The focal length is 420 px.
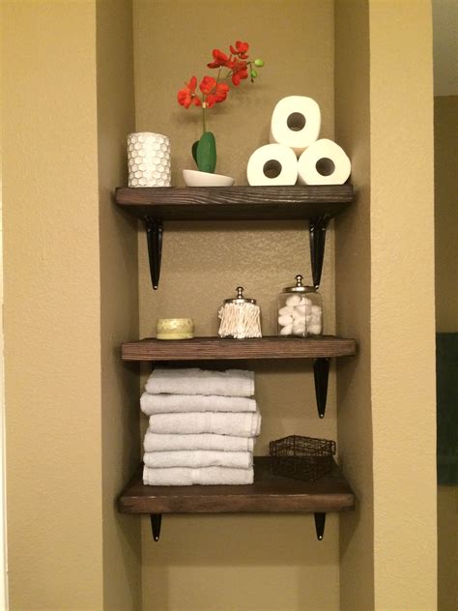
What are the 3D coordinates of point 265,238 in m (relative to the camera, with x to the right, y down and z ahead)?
(0.11, -0.20, 1.23)

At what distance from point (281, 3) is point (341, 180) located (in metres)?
0.62

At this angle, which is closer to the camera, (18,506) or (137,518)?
(18,506)

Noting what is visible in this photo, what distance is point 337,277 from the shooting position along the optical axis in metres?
1.20

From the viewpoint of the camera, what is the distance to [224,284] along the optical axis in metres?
1.23

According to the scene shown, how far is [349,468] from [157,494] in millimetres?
497

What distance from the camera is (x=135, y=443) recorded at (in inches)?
46.8

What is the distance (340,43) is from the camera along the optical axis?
3.74 feet

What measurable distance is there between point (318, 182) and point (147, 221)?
1.56ft

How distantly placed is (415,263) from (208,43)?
87cm

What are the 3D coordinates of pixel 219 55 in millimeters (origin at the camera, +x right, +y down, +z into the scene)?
(-23, -624, 1050)

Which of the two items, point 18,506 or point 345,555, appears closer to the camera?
point 18,506

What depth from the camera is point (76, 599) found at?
89cm

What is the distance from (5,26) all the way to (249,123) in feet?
2.08

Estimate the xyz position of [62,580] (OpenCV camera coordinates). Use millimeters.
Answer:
(-356, 587, 897)

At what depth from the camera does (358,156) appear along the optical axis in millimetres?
985

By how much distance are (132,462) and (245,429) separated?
352mm

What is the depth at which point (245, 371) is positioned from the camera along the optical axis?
111 centimetres

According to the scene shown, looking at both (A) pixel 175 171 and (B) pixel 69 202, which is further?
(A) pixel 175 171

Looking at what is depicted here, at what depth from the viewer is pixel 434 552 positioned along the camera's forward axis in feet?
2.96

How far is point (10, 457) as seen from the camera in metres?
0.91
